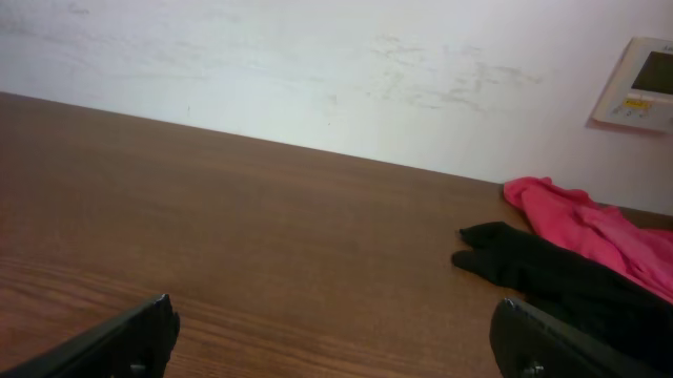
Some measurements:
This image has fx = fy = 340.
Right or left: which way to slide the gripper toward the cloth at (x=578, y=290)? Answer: Right.
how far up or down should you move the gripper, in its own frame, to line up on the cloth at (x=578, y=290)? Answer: Down: 163 mm.
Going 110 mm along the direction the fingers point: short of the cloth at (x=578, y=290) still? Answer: Yes.
